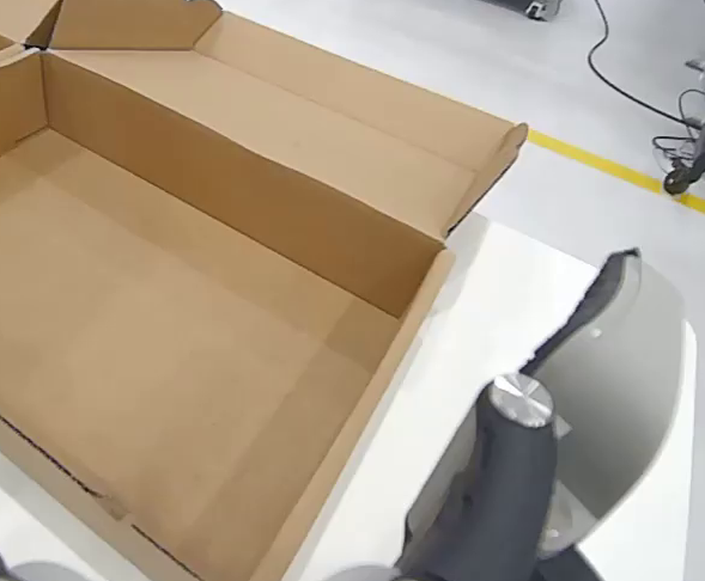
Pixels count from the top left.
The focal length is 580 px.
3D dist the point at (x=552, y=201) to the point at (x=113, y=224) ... 163 centimetres
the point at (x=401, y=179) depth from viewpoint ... 46 centimetres
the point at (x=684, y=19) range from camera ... 340 centimetres
